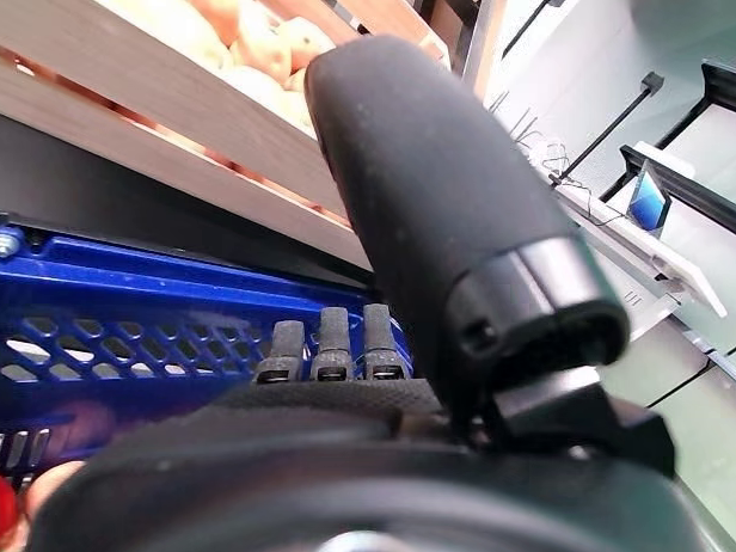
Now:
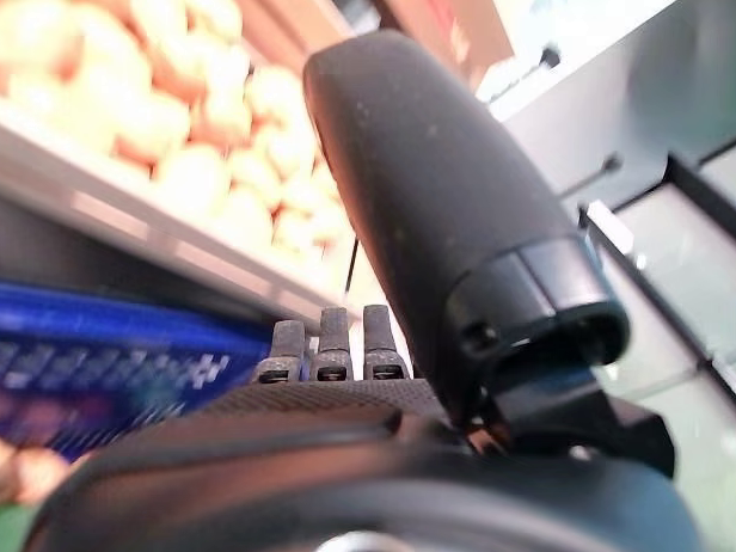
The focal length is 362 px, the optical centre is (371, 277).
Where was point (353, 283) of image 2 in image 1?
hidden
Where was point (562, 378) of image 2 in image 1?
on the gripper
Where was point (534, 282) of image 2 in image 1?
moved
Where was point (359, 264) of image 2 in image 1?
hidden
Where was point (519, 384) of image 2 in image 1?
on the gripper
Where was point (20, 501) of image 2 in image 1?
hidden
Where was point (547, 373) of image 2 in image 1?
on the gripper
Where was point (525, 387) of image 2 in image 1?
on the gripper
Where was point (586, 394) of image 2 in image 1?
on the gripper
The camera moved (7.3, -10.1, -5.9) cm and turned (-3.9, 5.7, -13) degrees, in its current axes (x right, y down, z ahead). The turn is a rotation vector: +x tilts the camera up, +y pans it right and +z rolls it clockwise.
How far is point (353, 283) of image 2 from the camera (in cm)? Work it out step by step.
In image 1: hidden, so can't triangulate
Depth ≈ 47.1 cm
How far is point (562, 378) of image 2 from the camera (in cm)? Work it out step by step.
In image 1: it moves with the camera, so can't triangulate
Depth ≈ 5.9 cm
